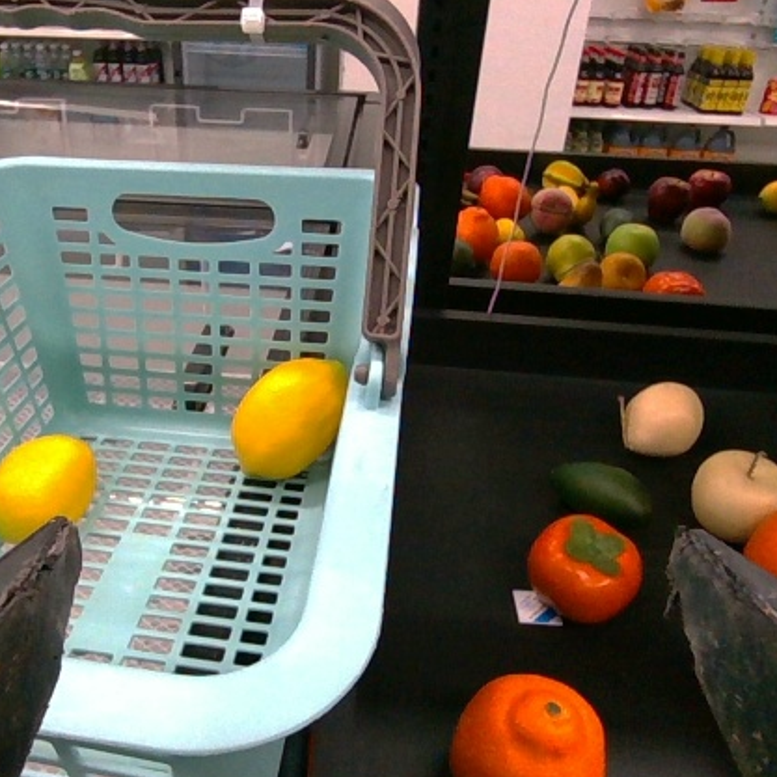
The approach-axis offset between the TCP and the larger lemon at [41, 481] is 25.7 centimeters.
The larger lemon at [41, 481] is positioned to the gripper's left.
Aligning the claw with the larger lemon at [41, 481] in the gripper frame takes 15.7 centimeters left and 18.1 centimeters down.
